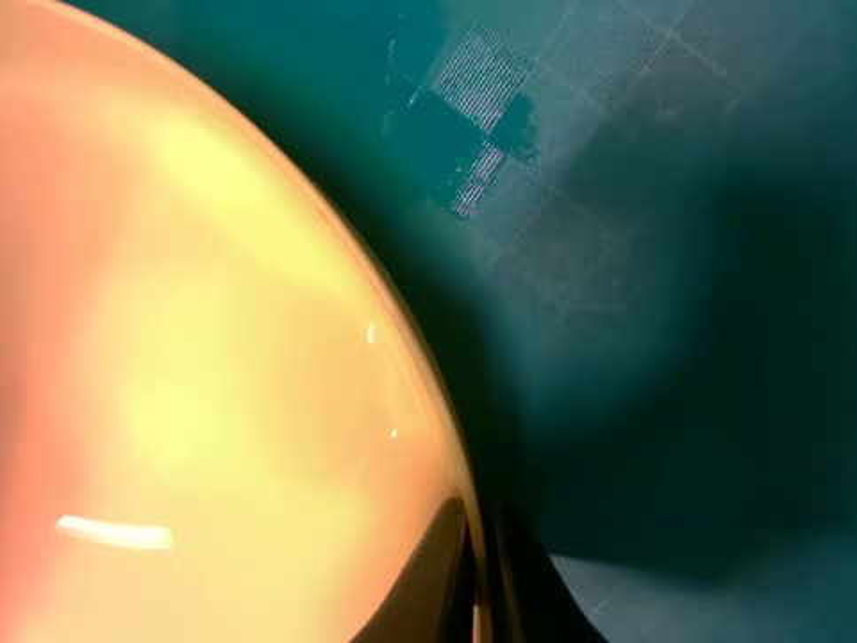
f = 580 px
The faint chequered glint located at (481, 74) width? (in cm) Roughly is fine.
1

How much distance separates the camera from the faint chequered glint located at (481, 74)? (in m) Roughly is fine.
0.09

